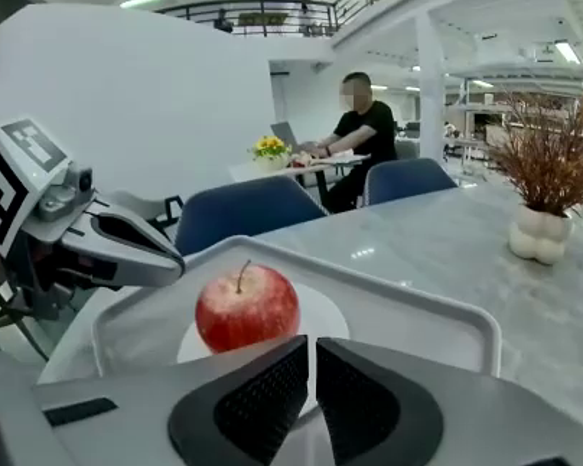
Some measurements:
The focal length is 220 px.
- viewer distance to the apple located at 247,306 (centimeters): 13.9
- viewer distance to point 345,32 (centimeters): 290.7
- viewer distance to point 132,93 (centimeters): 193.1
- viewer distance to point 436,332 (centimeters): 16.6
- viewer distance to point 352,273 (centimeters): 24.4
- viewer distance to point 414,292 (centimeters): 19.7
